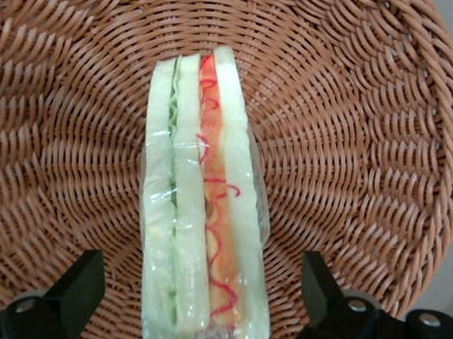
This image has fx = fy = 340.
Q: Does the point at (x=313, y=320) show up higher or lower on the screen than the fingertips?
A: lower
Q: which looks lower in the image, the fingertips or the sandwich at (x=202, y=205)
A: the fingertips
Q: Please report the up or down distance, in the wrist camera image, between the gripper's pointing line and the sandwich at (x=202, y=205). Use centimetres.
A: 3.3 up
